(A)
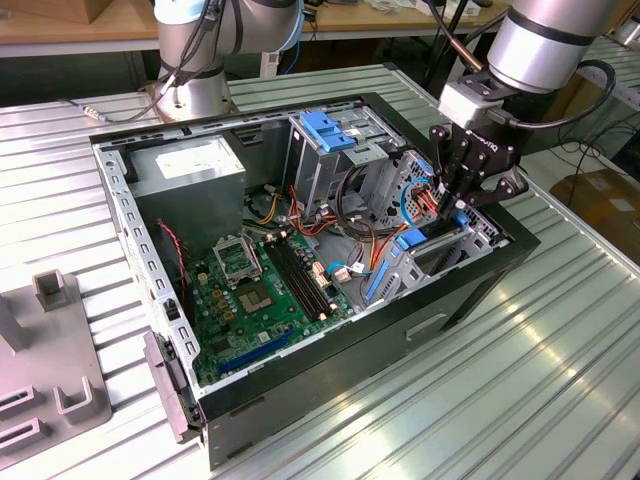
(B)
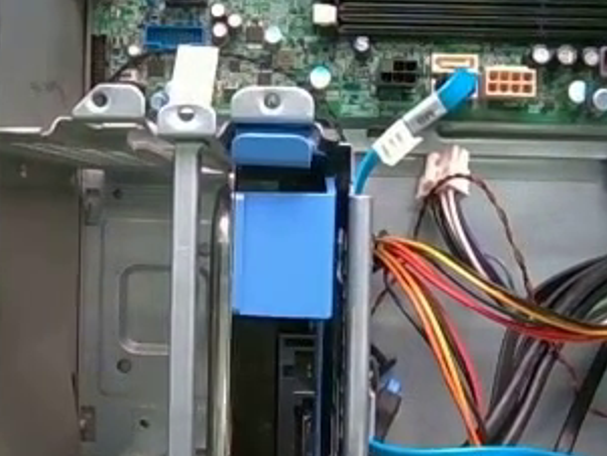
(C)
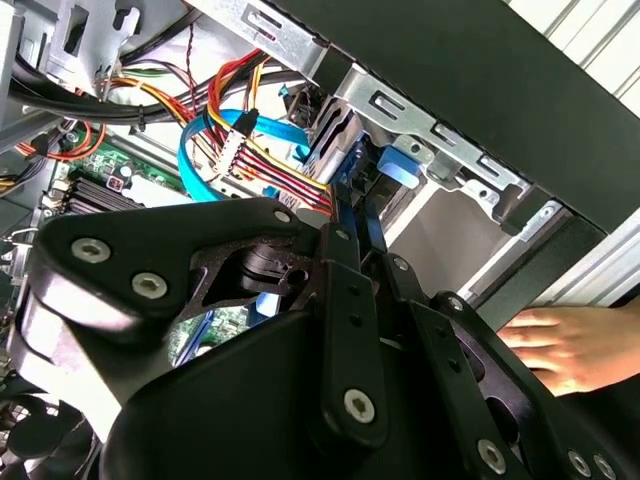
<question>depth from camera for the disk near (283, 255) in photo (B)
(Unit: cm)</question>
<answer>approximately 16.7 centimeters</answer>
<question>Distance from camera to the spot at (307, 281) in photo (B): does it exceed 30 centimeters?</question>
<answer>no</answer>
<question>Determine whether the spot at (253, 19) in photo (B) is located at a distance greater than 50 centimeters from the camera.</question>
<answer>no</answer>
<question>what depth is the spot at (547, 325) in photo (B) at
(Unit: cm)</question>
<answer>approximately 25.3 centimeters</answer>
